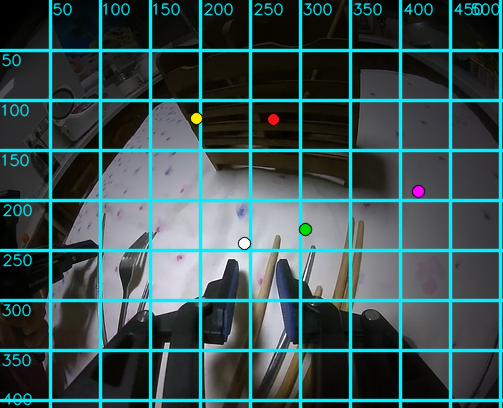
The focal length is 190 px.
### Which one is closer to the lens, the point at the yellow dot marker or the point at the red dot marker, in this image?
Closer: the point at the red dot marker

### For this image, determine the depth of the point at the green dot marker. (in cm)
Roughly 13.7 cm from the viewpoint.

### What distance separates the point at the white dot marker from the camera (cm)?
The depth is 14.3 cm.

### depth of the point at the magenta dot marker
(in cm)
Close to 12.4 cm.

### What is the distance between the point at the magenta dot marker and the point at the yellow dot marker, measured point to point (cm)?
Somewhere around 20.8 cm.

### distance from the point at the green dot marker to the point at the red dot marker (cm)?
Around 8.4 cm.

